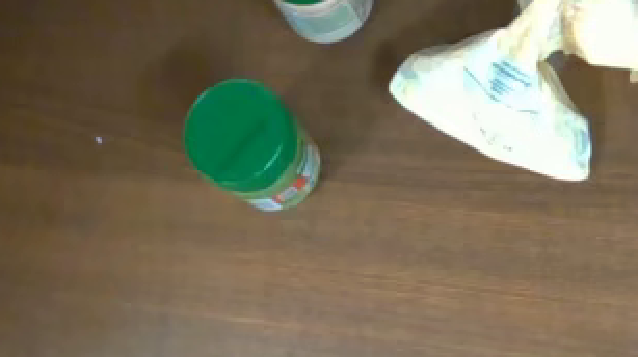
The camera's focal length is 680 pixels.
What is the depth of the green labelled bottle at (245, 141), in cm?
43.8
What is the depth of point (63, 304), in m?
0.508
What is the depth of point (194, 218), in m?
0.498
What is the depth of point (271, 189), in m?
0.432
